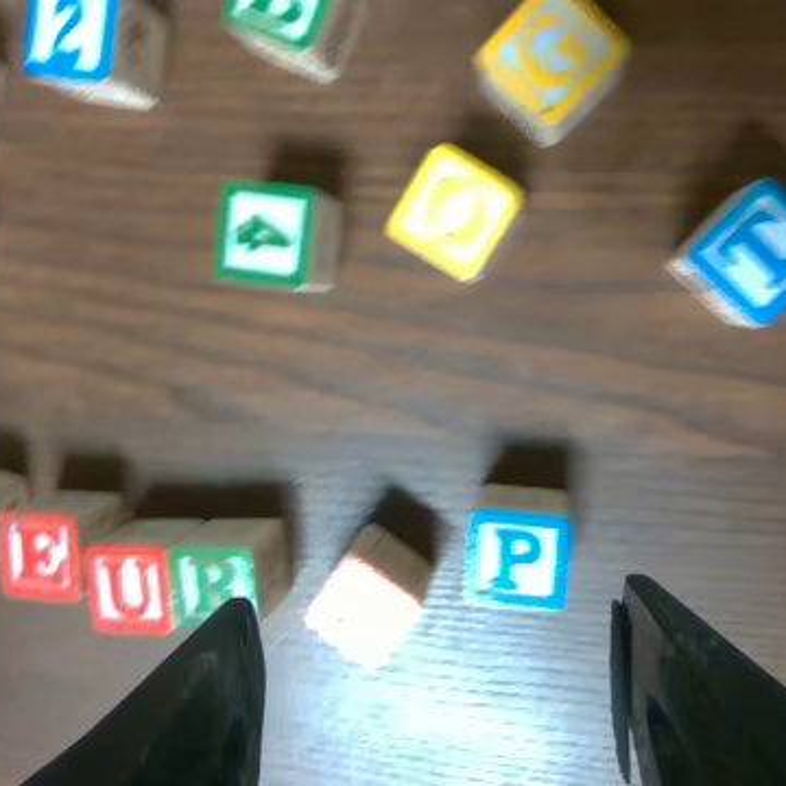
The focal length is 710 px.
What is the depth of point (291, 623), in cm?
26.5
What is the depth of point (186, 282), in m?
0.254
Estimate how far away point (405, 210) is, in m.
0.209
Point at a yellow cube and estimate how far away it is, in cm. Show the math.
Pixel: (459, 206)
Edges: (426, 261), (484, 164)
Size in pixels = sqrt((484 - 426)^2 + (261 - 164)^2) = 113 px
Real size ≈ 3.2 cm
Depth = focal length * real size / size in pixels = 710 * 3.2 / 113 = 20.1 cm
